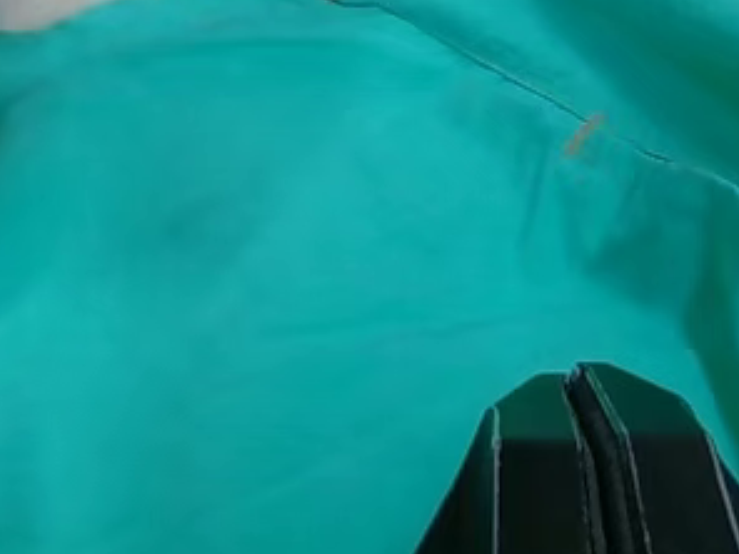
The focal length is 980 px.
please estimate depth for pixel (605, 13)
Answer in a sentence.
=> Looking through the camera, pixel (605, 13) is about 7.4 in away.
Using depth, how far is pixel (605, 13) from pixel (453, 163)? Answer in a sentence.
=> The distance of pixel (605, 13) from pixel (453, 163) is about 1.8 in.
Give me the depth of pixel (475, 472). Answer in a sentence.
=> The depth at pixel (475, 472) is 2.8 in.
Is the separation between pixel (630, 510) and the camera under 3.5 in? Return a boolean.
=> true
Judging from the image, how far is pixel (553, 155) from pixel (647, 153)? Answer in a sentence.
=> Measured in 3D, the distance from pixel (553, 155) to pixel (647, 153) is 0.7 in.
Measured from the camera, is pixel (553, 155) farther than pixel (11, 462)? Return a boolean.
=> true
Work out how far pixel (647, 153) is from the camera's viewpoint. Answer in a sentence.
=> Judging by eye, pixel (647, 153) is 6.5 in from the camera.
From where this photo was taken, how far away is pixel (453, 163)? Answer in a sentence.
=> The camera sees pixel (453, 163) at a depth of 7.0 in.
